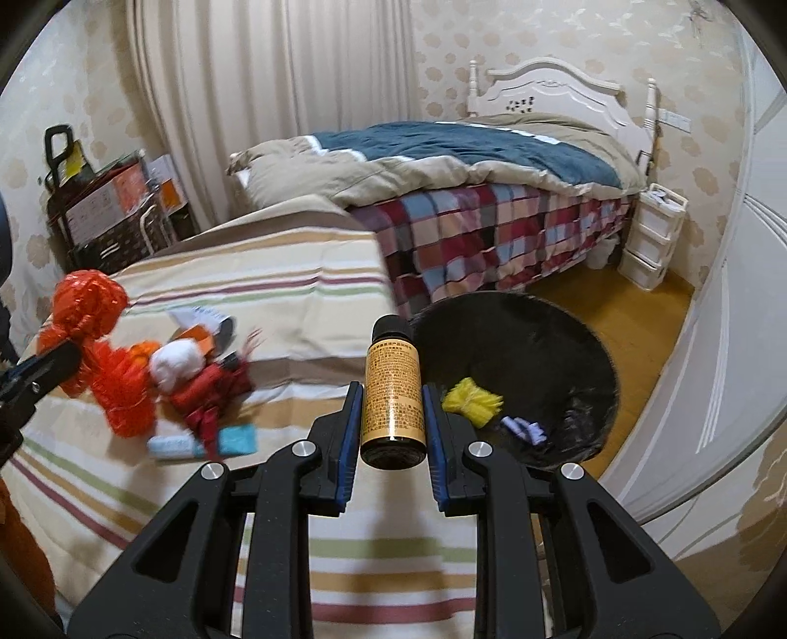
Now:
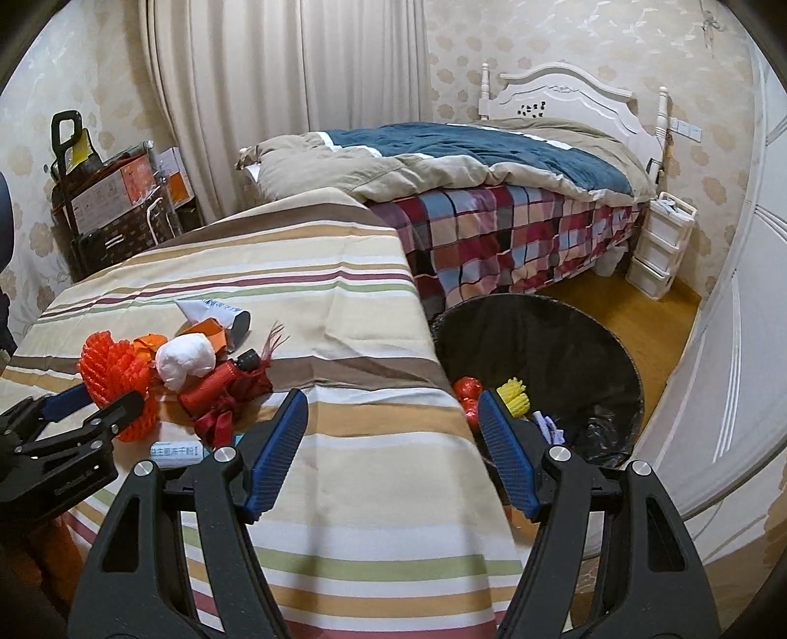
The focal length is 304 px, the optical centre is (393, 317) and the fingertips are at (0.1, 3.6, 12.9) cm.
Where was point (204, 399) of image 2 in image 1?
[193, 398]
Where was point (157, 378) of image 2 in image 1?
[151, 381]
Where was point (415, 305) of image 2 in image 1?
[388, 306]
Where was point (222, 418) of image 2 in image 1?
[208, 414]
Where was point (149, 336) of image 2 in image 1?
[145, 342]
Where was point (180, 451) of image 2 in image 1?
[173, 444]
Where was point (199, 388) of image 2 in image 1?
[189, 388]
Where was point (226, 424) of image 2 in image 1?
[211, 419]
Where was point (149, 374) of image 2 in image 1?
[144, 378]
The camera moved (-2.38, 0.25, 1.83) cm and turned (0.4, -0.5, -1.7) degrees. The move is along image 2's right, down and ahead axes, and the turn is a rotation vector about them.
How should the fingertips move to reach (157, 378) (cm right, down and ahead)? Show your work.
Match in image 1: (151, 381)
Lens distortion: too large to triangulate
Estimated depth ≈ 17.3 cm
Right of the camera ≈ -17.7 cm
Down from the camera ≈ 4.6 cm
Offset = (right, down, depth) - fingertips = (-17.7, 4.6, 17.3) - (0.1, 3.6, 12.9) = (-17.8, 1.0, 4.4) cm
Between the fingers? no
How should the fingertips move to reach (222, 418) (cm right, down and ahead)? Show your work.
Match in image 1: (208, 414)
Lens distortion: too large to triangulate
Estimated depth ≈ 15.7 cm
Right of the camera ≈ -10.5 cm
Down from the camera ≈ 6.2 cm
Offset = (right, down, depth) - fingertips = (-10.5, 6.2, 15.7) - (0.1, 3.6, 12.9) = (-10.6, 2.6, 2.8) cm
Between the fingers? no
